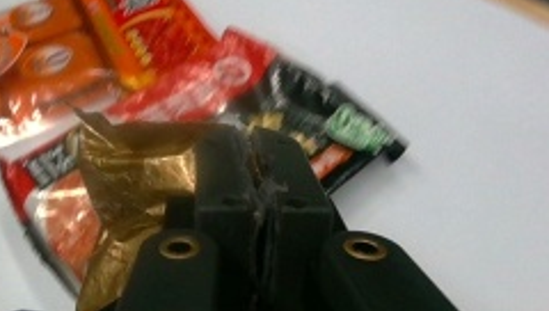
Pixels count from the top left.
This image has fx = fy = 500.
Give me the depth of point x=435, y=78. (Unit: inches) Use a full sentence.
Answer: The estimated depth of point x=435, y=78 from the camera is 14.7 inches.
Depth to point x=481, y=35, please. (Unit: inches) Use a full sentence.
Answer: Seen from the camera, point x=481, y=35 lies at a depth of 15.9 inches.
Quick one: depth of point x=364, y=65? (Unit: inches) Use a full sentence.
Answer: Measured from the camera, point x=364, y=65 is 15.1 inches away.
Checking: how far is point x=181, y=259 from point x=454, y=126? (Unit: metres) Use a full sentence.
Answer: Between point x=181, y=259 and point x=454, y=126, the distance is 0.308 metres.
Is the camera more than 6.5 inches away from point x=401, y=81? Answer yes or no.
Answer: yes
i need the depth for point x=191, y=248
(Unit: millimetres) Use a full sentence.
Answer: Seen from the camera, point x=191, y=248 lies at a depth of 73 millimetres.
